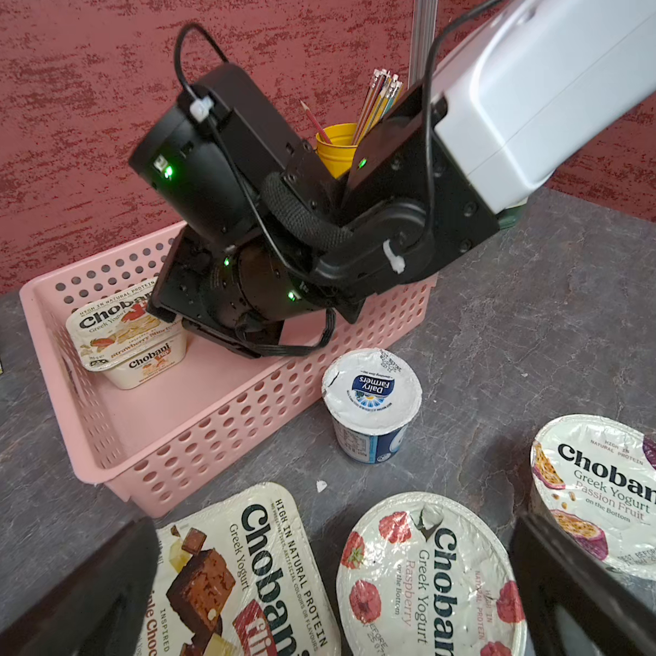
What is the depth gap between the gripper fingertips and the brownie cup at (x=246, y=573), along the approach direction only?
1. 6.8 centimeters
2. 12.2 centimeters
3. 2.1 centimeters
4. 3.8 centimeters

1

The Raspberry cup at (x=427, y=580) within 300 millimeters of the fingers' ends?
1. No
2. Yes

2

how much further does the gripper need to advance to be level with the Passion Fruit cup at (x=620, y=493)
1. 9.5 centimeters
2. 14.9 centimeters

1

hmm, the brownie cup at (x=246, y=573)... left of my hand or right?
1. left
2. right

1

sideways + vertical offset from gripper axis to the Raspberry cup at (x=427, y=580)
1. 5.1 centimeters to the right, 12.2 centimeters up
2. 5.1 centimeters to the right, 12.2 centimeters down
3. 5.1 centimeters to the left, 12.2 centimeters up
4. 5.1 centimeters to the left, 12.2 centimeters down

2

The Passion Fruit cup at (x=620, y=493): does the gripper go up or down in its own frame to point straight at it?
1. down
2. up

1

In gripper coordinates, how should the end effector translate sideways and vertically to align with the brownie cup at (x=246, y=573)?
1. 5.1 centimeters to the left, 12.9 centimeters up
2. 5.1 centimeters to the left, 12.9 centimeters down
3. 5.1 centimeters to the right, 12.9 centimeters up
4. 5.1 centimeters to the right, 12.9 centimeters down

2

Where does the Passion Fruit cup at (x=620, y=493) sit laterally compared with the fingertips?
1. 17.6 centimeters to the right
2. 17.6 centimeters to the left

1

